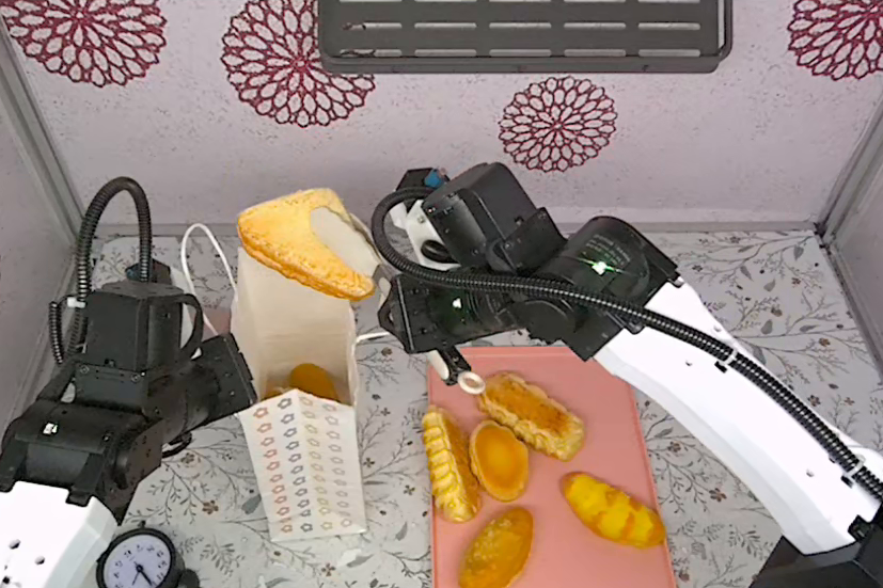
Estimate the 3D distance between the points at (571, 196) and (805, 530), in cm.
83.7
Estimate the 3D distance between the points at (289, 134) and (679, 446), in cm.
68.4
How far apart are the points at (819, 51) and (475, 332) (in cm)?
75.7
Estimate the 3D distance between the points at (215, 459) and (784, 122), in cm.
91.4
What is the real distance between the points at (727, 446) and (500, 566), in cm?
41.8
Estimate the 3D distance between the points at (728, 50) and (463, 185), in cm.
56.0
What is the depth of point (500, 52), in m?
0.962
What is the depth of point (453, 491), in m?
0.900
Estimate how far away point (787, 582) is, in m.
0.496
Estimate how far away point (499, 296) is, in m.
0.560
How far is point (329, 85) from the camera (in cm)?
109.6
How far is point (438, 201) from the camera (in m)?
0.539
